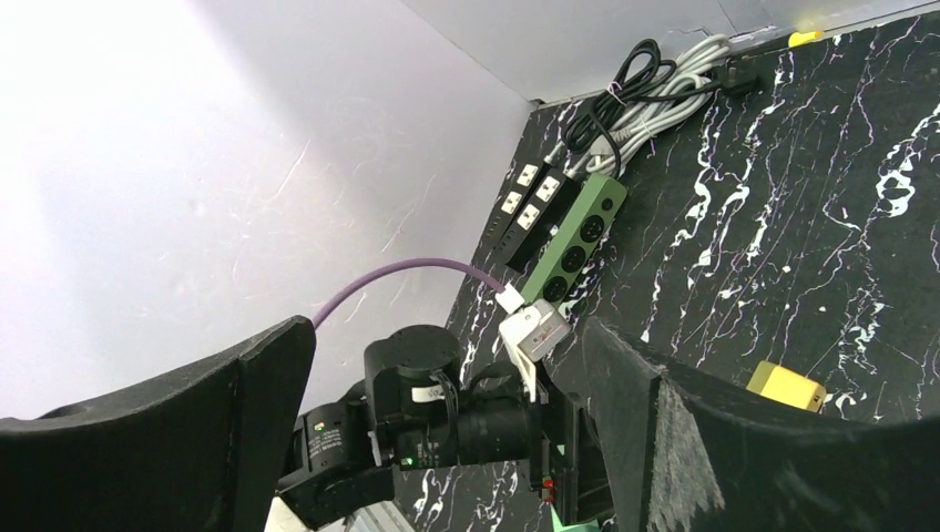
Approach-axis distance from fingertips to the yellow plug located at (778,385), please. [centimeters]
8.8 cm forward.

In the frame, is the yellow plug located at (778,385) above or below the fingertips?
Below.

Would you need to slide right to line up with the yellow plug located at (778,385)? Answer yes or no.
yes

